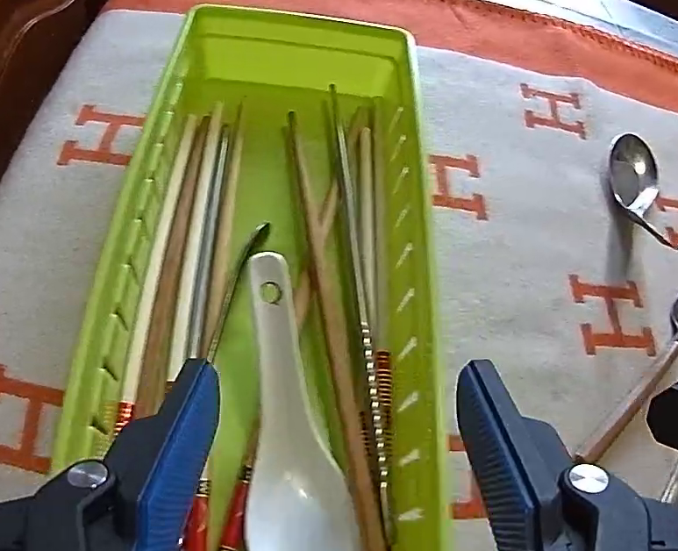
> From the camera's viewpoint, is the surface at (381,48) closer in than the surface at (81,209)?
No.
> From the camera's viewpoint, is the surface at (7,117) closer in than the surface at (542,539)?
No.
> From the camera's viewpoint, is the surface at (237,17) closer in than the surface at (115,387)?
No.
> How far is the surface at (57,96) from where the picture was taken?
Roughly 26.5 centimeters.
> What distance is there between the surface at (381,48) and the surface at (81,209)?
Roughly 17.5 centimeters.
